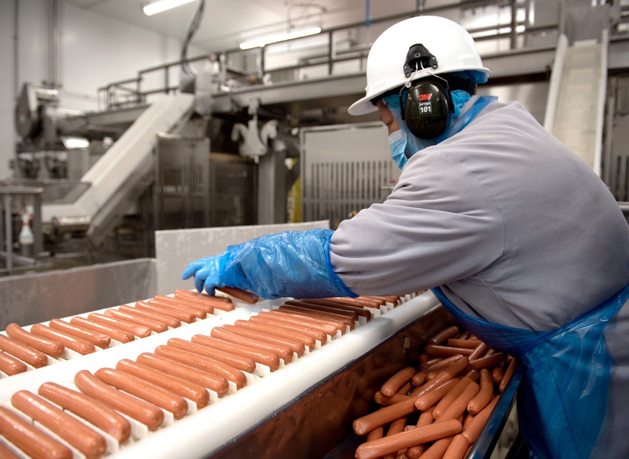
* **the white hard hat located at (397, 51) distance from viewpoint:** 1132 mm.
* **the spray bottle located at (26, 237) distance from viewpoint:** 2944 mm.
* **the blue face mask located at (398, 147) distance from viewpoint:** 1201 mm.
